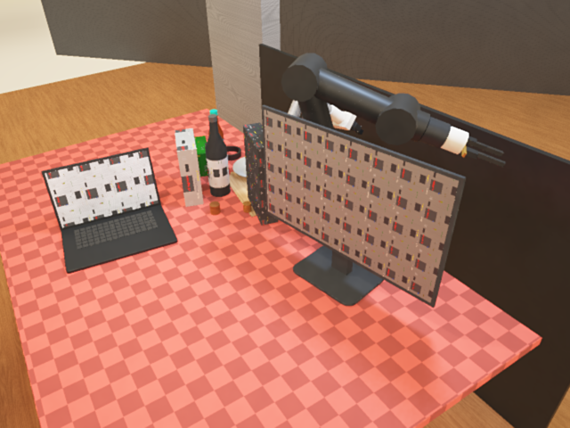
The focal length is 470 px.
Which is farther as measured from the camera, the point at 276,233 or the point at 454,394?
the point at 276,233

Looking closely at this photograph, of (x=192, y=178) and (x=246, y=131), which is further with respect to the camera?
(x=192, y=178)

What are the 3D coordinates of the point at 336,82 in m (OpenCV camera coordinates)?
(0.138, -0.356, 1.277)

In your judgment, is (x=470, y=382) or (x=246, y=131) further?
(x=246, y=131)

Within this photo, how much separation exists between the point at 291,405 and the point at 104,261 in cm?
73.1

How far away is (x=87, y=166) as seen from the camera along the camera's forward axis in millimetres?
1482

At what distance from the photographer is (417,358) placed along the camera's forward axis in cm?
111.1

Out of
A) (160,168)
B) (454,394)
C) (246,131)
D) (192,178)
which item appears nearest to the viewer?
(454,394)

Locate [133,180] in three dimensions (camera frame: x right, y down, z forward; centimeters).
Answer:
(-52.2, -11.5, 156.4)

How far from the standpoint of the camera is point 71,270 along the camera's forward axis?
1352mm

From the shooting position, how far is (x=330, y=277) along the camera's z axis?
52.12 inches

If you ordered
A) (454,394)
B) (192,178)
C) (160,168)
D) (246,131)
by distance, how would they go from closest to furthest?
(454,394) < (246,131) < (192,178) < (160,168)

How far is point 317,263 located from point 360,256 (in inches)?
6.75

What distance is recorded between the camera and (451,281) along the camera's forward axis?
1.325m

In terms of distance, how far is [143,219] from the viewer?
156.0 cm

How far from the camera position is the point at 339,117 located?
5.689ft

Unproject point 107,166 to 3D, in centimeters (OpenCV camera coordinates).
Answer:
(-59.2, -15.9, 151.0)

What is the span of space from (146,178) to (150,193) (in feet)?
0.177

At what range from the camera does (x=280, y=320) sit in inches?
47.49

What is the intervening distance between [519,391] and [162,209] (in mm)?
1435

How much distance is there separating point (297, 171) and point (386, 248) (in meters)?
0.315

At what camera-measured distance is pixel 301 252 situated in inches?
56.32

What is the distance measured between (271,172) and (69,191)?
68.3cm
